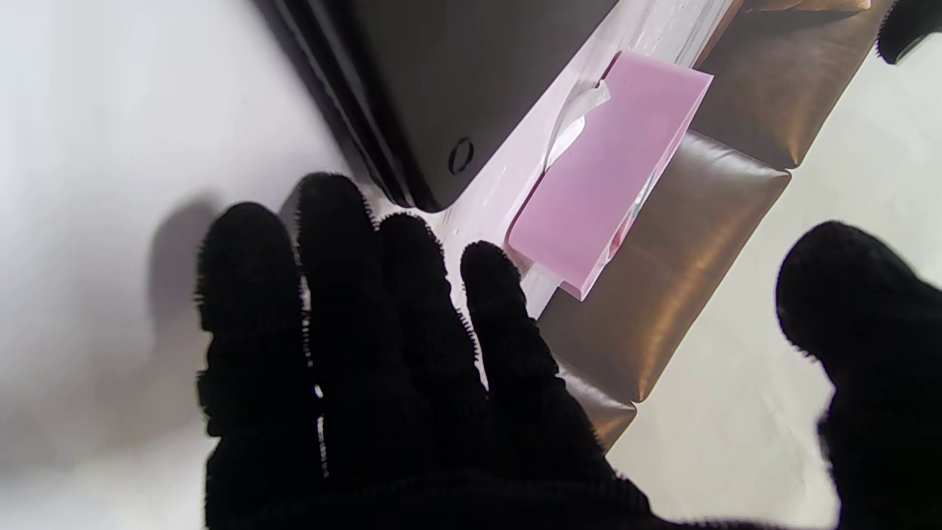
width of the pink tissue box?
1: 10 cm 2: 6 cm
2
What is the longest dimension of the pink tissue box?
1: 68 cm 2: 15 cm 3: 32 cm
2
